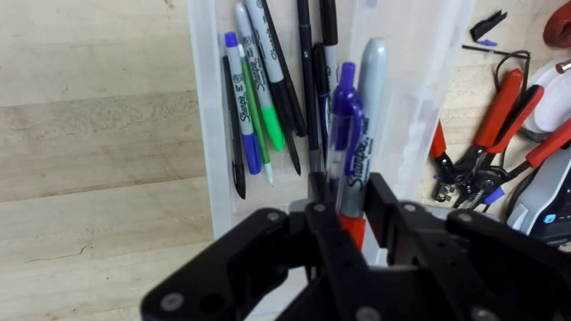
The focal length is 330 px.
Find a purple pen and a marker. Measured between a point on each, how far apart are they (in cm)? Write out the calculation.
Purple pen: pixel (345, 123), depth ≈ 14.4 cm
Marker: pixel (250, 139), depth ≈ 30.8 cm
Offset across the image ≈ 6.0 cm
Depth offset = 30.8 − 14.4 = 16.4 cm
Total distance = √(offset across the image² + depth offset²) = √(6.0² + 16.4²) = 17.5 cm
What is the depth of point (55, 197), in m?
0.320
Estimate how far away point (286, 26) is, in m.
0.275
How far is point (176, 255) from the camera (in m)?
0.390
